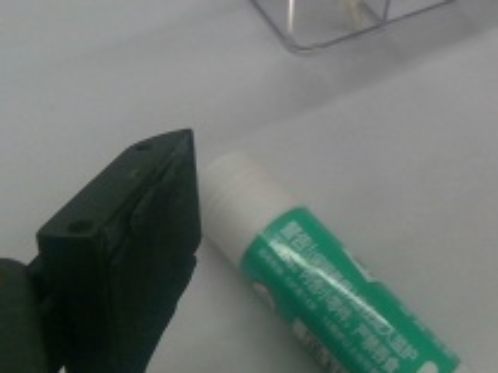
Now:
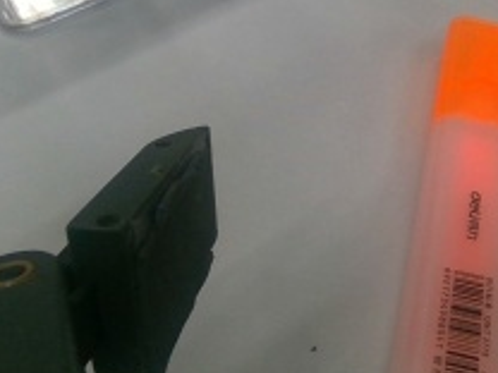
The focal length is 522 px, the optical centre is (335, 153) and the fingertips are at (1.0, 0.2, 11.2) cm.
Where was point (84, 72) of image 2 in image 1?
[352, 88]
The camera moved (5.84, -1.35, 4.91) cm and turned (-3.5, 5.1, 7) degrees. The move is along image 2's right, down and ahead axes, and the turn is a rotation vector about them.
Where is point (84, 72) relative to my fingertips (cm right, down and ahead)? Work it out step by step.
In image 1: (352, 88)
Lens distortion: small
With the camera's turn undone = (352, 88) rotated by (3.5, -5.1, -7) degrees = (295, 56)
Parallax in x = 295 - 84 = 211 px
Pixels from centre = 295 - 335 = -40 px
Depth = (focal length * move right - pixels from centre * move ahead) / parallax = (522 * 5.84 - (-40) * 4.91) / 211 = (3048.48 - (-196.4)) / 211 = 3244.88 / 211 = 15.4 cm
Right of the camera = (x - centre x) * depth / focal length = (84 - 335) * 15.4 / 522 = -7.4 cm
Down from the camera = (y - centre y) * depth / focal length = (72 - 153) * 15.4 / 522 = -2.4 cm
Offset = (right, down, depth) - fingertips = (-7.4, -2.4, 15.4) - (1.0, 0.2, 11.2) = (-8.4, -2.6, 4.2) cm
Between the fingers? no
